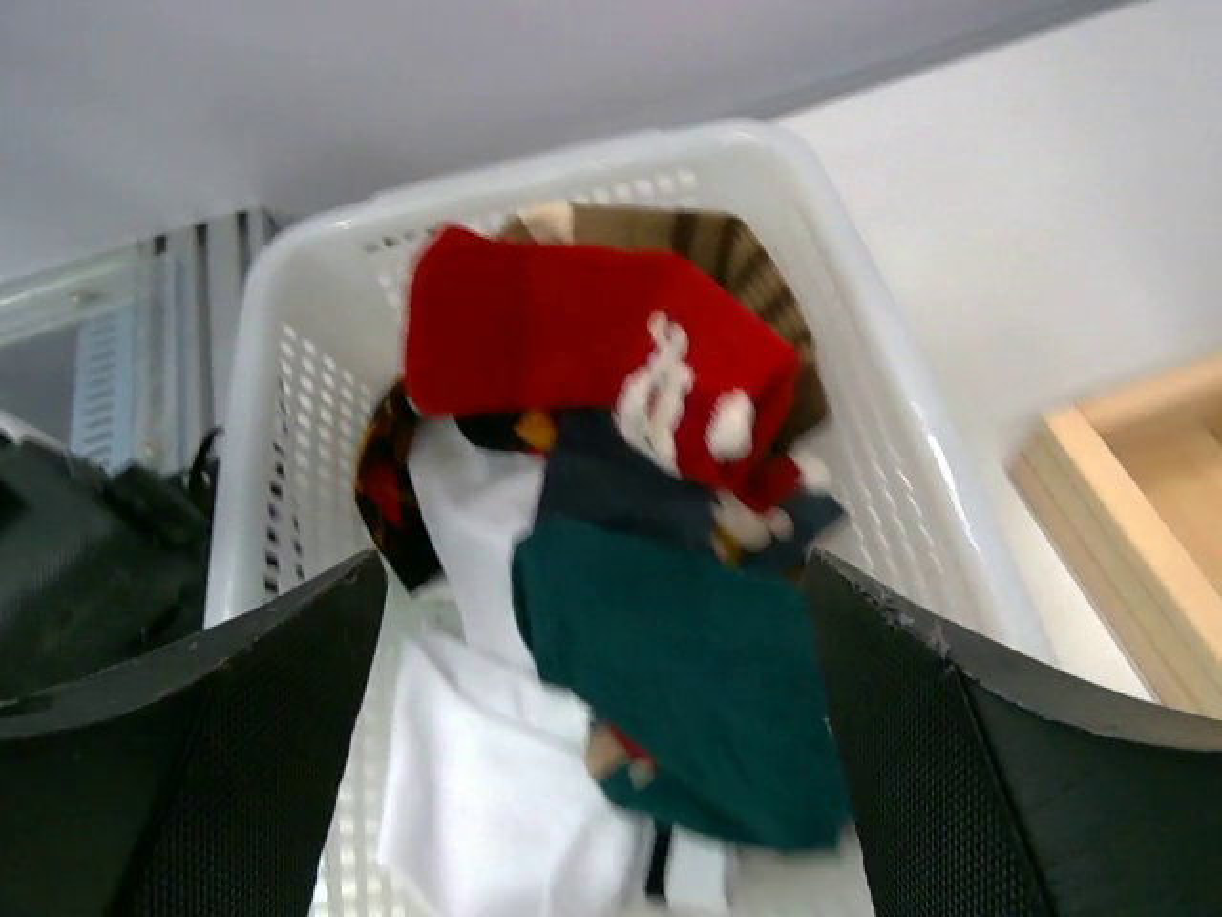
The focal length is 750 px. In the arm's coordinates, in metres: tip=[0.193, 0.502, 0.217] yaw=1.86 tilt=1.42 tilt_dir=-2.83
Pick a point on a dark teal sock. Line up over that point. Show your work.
Dark teal sock: at (678, 669)
Going straight down, the gripper lands at: (645, 728)
Offset right in the picture: about 0.013 m
Offset up in the picture: about 0.017 m
Picture right, in the arm's axes = (cos(yaw), sin(yaw)) = (cos(1.86), sin(1.86)) = (-0.285, 0.958)
Picture up, in the arm's axes = (-sin(yaw), cos(yaw)) = (-0.958, -0.285)
Move = offset right * picture right + offset up * picture up = 0.013 * (-0.285, 0.958) + 0.017 * (-0.958, -0.285) = (-0.020, 0.008) m
New position = tip + move = (0.193, 0.502) + (-0.020, 0.008) = (0.173, 0.510) m
Distance to move = sqrt((-0.020)^2 + 0.008^2) = 0.022 m
Lined up before the move (within 0.02 m)? 0.022 >= 0.02, so no
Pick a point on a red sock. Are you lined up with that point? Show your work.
Red sock: at (554, 335)
Going straight down, the gripper lands at: (645, 728)
Offset right in the picture: about -0.034 m
Offset up in the picture: about 0.166 m
Picture right, in the arm's axes = (cos(yaw), sin(yaw)) = (cos(1.86), sin(1.86)) = (-0.285, 0.958)
Picture up, in the arm's axes = (-sin(yaw), cos(yaw)) = (-0.958, -0.285)
Move = offset right * picture right + offset up * picture up = -0.034 * (-0.285, 0.958) + 0.166 * (-0.958, -0.285) = (-0.149, -0.080) m
New position = tip + move = (0.193, 0.502) + (-0.149, -0.080) = (0.044, 0.422) m
Distance to move = sqrt((-0.149)^2 + (-0.080)^2) = 0.169 m
Lined up (within 0.02 m)? 0.169 >= 0.02, so no
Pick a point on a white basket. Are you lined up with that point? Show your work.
White basket: at (573, 163)
Going straight down, the gripper lands at: (645, 728)
Offset right in the picture: about -0.024 m
Offset up in the picture: about 0.240 m
Picture right, in the arm's axes = (cos(yaw), sin(yaw)) = (cos(1.86), sin(1.86)) = (-0.285, 0.958)
Picture up, in the arm's axes = (-sin(yaw), cos(yaw)) = (-0.958, -0.285)
Move = offset right * picture right + offset up * picture up = -0.024 * (-0.285, 0.958) + 0.240 * (-0.958, -0.285) = (-0.223, -0.091) m
New position = tip + move = (0.193, 0.502) + (-0.223, -0.091) = (-0.030, 0.411) m
Distance to move = sqrt((-0.223)^2 + (-0.091)^2) = 0.241 m
Lined up (within 0.02 m)? 0.241 >= 0.02, so no
